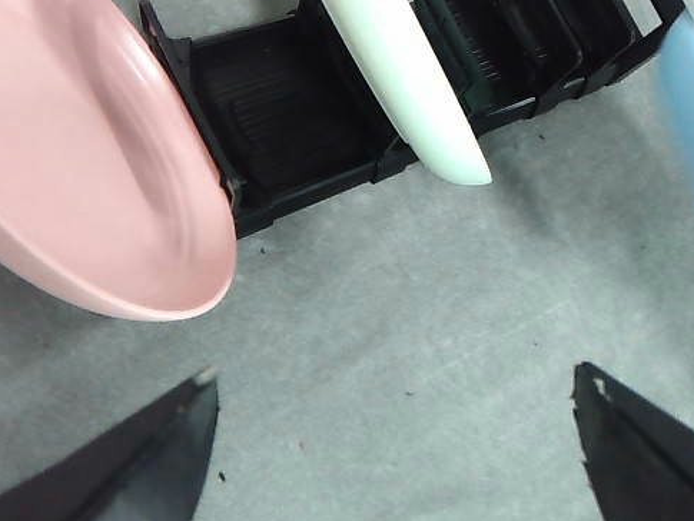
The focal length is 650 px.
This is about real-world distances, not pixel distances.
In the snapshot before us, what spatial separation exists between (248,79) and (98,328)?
0.17 metres

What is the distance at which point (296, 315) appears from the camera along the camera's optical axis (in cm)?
38.2

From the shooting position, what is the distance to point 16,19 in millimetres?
309

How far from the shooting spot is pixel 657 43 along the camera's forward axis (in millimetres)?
422

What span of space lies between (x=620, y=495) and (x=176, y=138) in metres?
0.30

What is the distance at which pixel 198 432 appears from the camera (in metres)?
0.12

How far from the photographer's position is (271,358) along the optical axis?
373mm

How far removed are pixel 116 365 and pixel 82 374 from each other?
0.02 m

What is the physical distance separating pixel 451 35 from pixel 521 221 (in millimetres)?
138

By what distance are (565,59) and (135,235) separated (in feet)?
0.90

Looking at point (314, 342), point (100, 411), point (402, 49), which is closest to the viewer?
point (402, 49)

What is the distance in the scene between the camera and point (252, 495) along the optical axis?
0.35 meters

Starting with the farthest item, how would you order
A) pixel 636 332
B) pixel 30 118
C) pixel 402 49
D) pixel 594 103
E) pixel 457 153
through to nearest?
pixel 594 103 → pixel 636 332 → pixel 30 118 → pixel 457 153 → pixel 402 49

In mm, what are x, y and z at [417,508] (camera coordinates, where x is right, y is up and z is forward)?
(40, -140, 373)

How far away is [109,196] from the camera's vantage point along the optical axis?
313 mm

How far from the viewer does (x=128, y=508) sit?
94 mm

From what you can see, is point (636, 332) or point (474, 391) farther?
point (636, 332)

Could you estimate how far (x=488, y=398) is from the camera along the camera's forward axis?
39.8 centimetres

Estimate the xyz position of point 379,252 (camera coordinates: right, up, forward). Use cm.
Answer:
(2.0, 0.5, 40.3)

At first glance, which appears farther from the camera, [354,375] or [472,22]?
[472,22]

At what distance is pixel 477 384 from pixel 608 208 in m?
0.17

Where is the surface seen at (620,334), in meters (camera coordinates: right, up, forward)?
(0.185, -0.050, 0.432)

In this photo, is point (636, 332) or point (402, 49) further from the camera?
point (636, 332)
